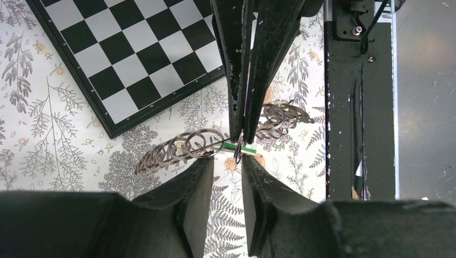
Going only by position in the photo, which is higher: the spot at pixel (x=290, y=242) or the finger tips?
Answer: the finger tips
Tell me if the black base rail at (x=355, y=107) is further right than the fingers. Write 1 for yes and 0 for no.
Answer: 1
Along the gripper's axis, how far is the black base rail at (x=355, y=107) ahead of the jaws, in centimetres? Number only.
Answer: 19.4
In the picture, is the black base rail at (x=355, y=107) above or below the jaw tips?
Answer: above
